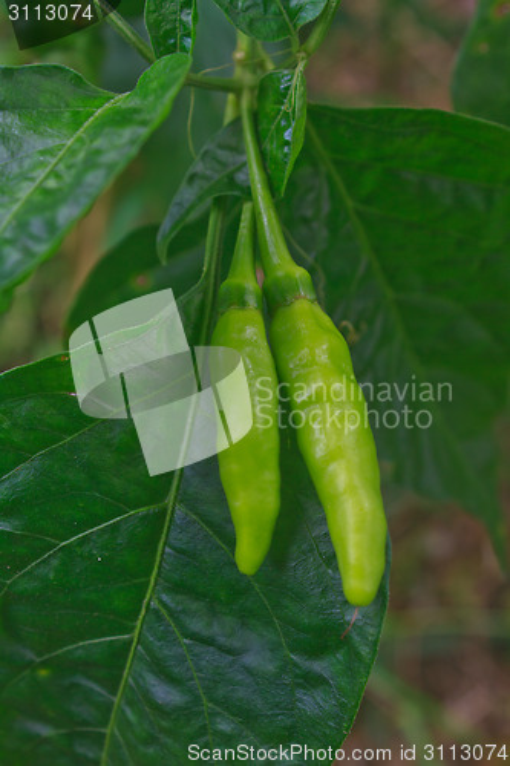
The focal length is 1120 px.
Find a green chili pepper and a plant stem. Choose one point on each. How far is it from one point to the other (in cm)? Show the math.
Green chili pepper: at (323, 400), depth ≈ 15.8 cm
Plant stem: at (264, 198), depth ≈ 17.0 cm
Offset across the image ≈ 3.2 cm
Depth offset = 17.0 - 15.8 = 1.2 cm
Total distance = √(offset across the image² + depth offset²) = √(3.2² + 1.2²) = 3.4 cm
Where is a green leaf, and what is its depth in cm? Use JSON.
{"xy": [207, 181], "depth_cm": 18.1}
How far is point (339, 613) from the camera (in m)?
0.177
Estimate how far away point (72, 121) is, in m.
0.159
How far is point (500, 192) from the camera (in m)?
0.207
